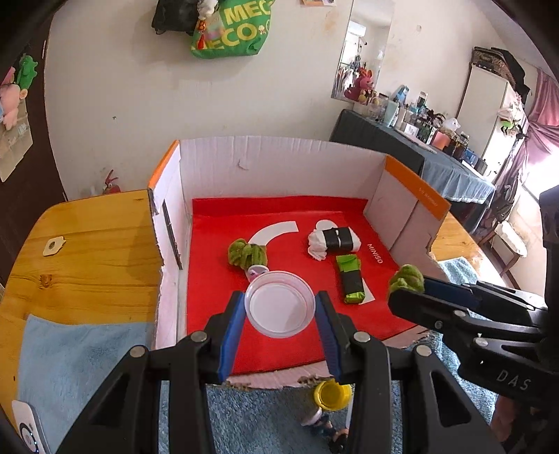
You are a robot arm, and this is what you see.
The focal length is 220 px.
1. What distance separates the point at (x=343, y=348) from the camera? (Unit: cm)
7 cm.
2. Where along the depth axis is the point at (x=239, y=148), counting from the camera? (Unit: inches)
9 in.
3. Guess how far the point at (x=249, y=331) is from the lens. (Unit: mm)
172 mm.
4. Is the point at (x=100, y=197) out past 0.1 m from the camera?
Yes.
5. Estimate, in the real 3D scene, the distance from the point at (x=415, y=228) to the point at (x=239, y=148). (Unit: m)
0.23 m.
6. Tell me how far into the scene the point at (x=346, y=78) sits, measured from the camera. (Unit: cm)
94 cm.
